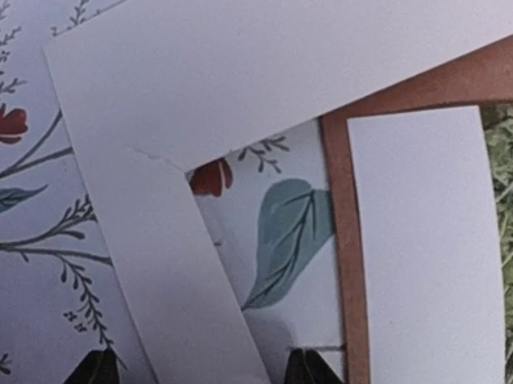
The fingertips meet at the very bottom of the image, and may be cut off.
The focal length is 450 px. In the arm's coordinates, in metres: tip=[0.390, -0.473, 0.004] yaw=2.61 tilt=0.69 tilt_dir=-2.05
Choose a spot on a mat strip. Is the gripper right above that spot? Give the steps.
Mat strip: at (179, 270)
Where the gripper would land: (202, 369)
Error right in the picture ~ -0.005 m
Error up in the picture ~ 0.025 m
Picture right, in the arm's axes = (cos(yaw), sin(yaw)) = (cos(2.61), sin(2.61)) = (-0.862, 0.507)
Picture up, in the arm's axes = (-sin(yaw), cos(yaw)) = (-0.507, -0.862)
Move = error right * picture right + error up * picture up = -0.005 * (-0.862, 0.507) + 0.025 * (-0.507, -0.862) = (-0.008, -0.024) m
Goal = tip + move = (0.390, -0.473) + (-0.008, -0.024) = (0.382, -0.497) m
Distance to move = sqrt((-0.008)**2 + (-0.024)**2) = 0.025 m
Lined up (within 0.02 m)? 0.025 >= 0.02, so no
